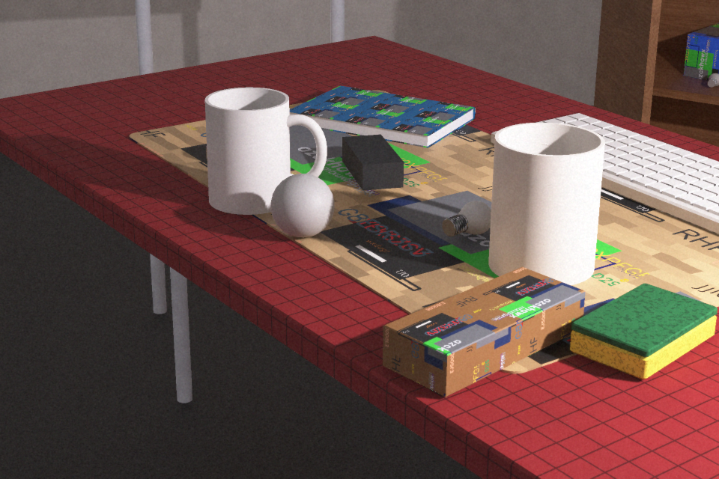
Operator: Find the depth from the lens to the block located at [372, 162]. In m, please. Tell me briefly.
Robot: It's 1.26 m away.
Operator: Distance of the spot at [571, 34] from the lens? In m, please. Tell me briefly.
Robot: Maybe 3.98 m.
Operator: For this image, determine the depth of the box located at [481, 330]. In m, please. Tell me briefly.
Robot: The box located at [481, 330] sits about 0.91 m away.
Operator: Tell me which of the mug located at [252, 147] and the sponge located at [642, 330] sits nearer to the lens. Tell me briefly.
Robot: It's the sponge.
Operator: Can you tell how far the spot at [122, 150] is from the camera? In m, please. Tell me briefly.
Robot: Maybe 1.38 m.
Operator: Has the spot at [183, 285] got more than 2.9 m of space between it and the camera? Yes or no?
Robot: No
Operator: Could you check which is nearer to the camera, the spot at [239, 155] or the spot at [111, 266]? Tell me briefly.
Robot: The spot at [239, 155].
